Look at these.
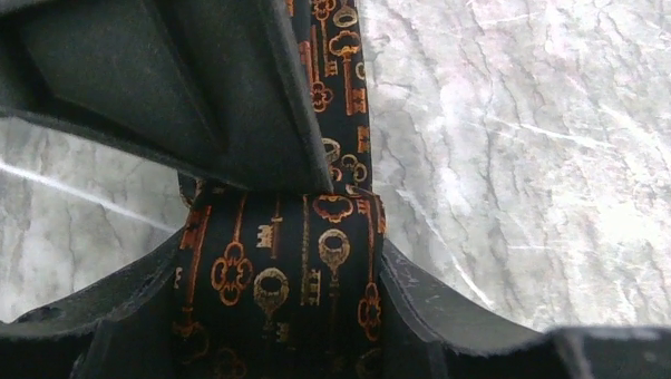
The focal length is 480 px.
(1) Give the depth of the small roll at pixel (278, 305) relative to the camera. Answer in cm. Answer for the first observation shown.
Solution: 10.1 cm
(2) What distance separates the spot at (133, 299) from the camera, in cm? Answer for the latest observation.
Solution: 8.2 cm
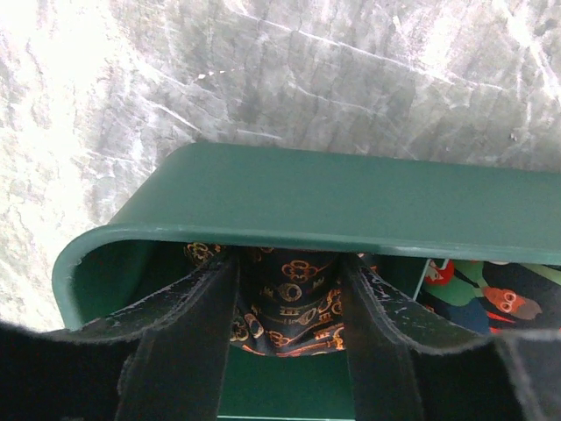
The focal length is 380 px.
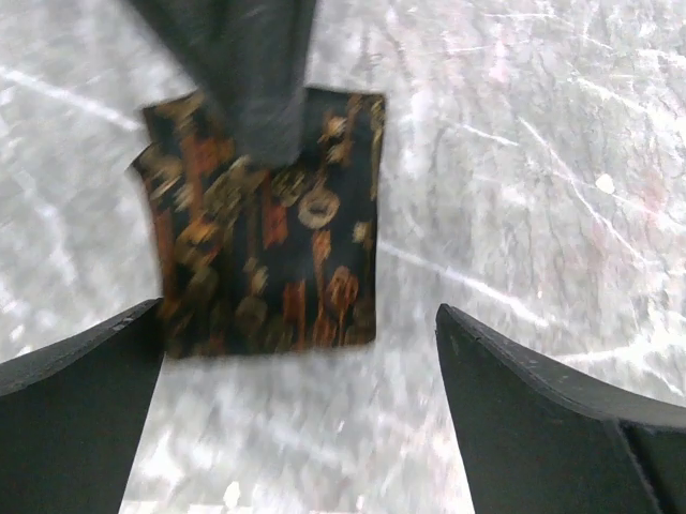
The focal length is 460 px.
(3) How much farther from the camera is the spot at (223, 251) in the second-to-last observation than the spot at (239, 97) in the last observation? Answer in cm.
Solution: 2.2 cm
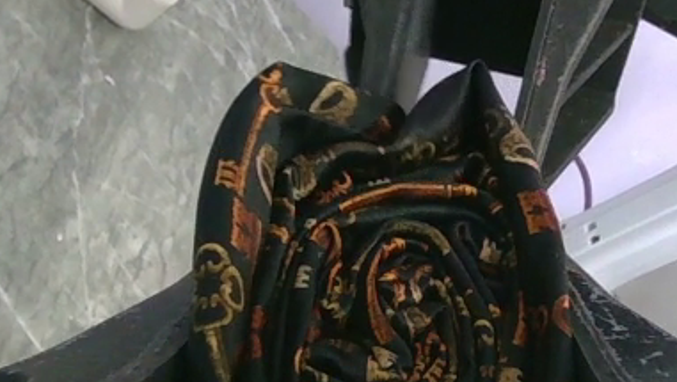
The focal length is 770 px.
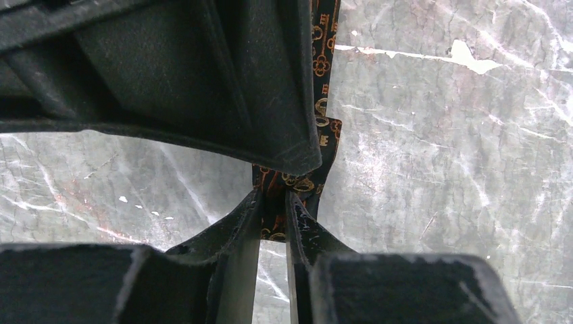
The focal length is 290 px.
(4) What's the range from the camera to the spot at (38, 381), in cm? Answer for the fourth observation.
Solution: 8.0 cm
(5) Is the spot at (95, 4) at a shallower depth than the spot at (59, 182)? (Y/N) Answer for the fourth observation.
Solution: N
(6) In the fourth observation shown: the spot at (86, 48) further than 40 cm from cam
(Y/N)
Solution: Y
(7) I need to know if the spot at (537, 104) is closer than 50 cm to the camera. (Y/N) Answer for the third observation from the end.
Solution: Y
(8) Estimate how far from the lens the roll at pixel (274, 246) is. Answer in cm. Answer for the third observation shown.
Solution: 11.7 cm
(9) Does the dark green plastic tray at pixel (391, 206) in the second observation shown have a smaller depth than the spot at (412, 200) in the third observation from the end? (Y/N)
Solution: Y
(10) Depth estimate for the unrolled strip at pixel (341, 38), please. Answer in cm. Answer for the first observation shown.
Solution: 16.0 cm
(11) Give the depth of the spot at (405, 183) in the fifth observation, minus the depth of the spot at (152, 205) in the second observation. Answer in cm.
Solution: 7.0 cm
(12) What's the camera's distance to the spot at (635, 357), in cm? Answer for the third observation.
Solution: 23.8 cm
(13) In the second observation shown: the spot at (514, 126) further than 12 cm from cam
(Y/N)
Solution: Y
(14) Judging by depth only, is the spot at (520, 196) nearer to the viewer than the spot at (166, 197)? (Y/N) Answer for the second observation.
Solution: N
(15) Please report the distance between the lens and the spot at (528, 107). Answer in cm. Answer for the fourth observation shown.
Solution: 14.8 cm
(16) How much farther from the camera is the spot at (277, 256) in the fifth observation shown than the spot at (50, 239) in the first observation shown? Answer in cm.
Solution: 3.8 cm
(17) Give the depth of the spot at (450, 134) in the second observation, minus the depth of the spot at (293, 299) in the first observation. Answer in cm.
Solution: 7.2 cm
